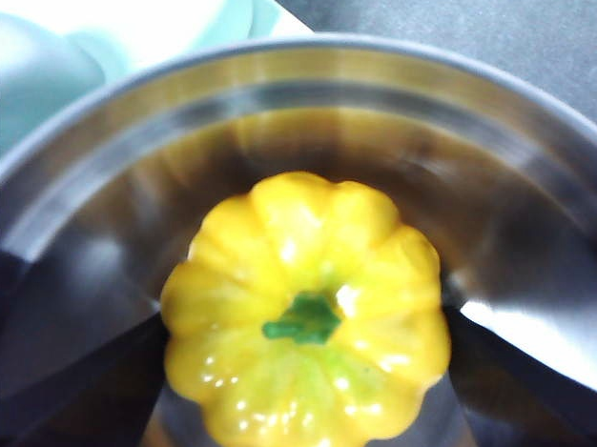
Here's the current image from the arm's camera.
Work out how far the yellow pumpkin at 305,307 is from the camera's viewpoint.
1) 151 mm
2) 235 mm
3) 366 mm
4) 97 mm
4) 97 mm
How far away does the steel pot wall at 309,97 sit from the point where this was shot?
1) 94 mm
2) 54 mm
1) 94 mm
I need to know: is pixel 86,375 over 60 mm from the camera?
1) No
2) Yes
2) Yes
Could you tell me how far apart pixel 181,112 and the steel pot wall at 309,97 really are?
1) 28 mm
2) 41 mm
1) 28 mm
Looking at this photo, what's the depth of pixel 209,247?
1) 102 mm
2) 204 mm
1) 102 mm
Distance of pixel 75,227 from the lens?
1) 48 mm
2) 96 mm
2) 96 mm
